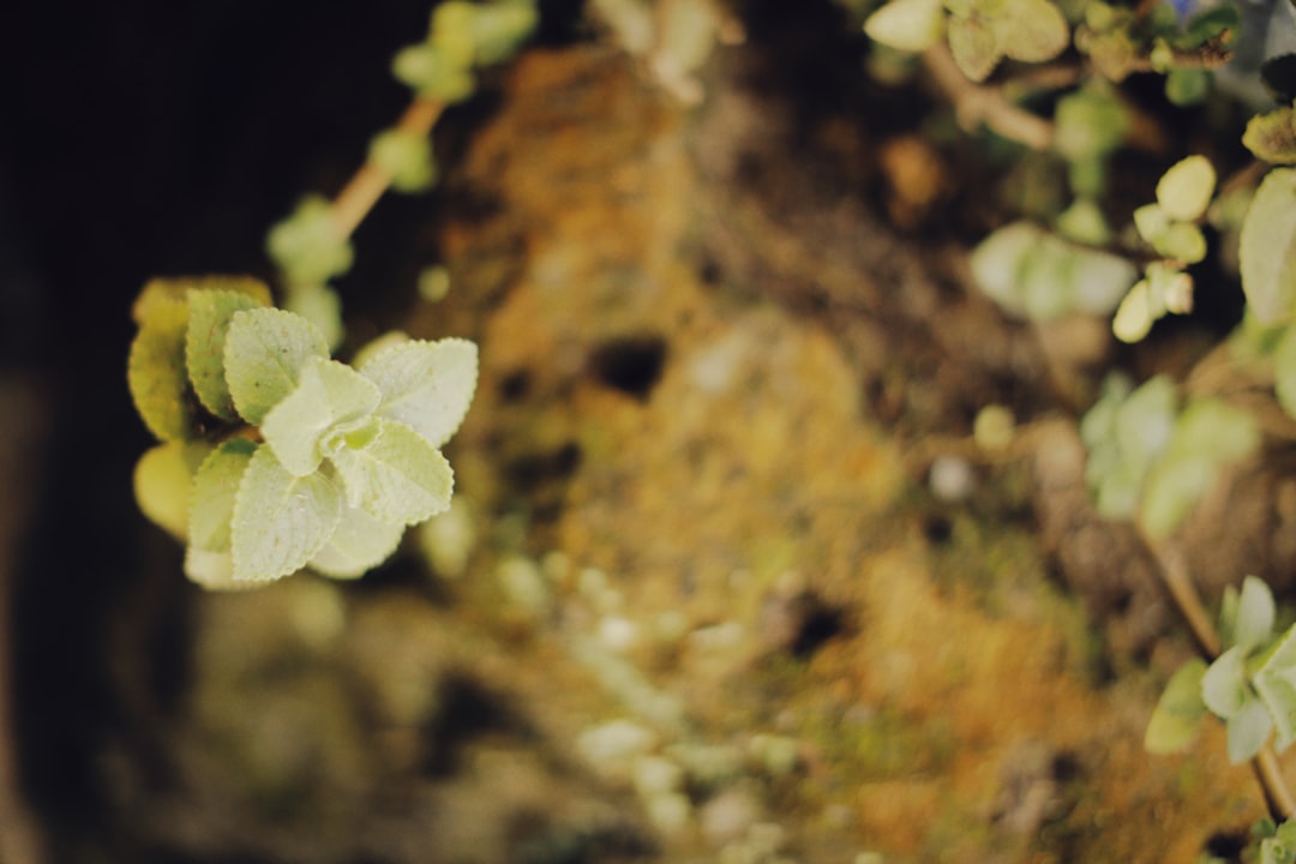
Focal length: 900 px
From where the picture was taken, the green leaf at (161, 361) is about 9.8 centimeters away.
distance from the young leaf rosette at (323, 451) to pixel (1133, 473) is roughly 11.6 centimeters
The image puts pixel (1133, 473) at a depth of 13.6 centimeters.
